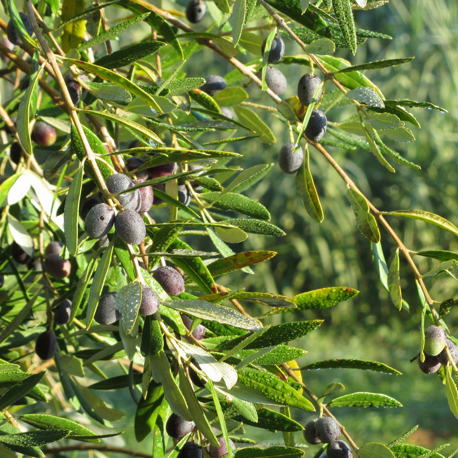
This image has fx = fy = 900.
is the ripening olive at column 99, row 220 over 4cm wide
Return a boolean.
False
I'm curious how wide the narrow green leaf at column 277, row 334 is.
1.0cm.
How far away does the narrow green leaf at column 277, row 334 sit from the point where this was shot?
48.7cm.
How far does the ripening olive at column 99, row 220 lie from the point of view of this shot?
44.8cm.
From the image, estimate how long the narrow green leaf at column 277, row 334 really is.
5.6cm.
